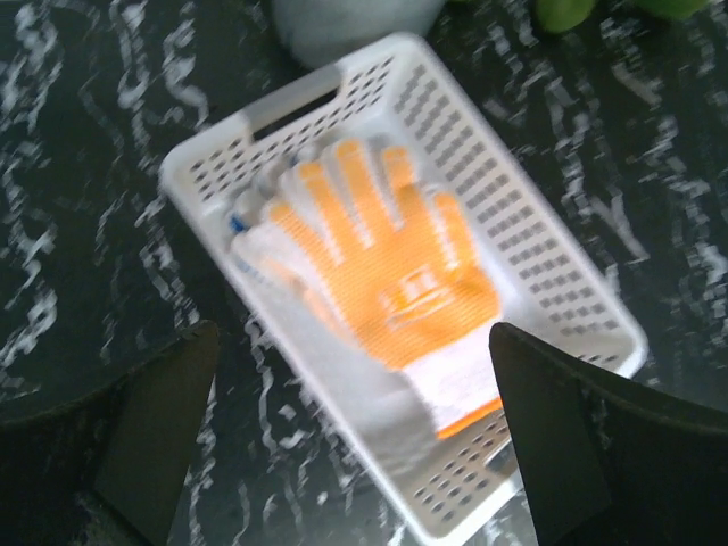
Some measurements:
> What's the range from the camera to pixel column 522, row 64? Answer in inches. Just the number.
17.6
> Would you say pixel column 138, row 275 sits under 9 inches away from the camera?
nope
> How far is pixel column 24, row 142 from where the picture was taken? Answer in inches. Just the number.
13.3
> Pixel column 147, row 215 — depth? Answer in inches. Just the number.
13.6
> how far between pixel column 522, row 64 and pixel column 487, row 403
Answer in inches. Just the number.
13.6
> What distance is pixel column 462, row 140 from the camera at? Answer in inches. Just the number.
13.6
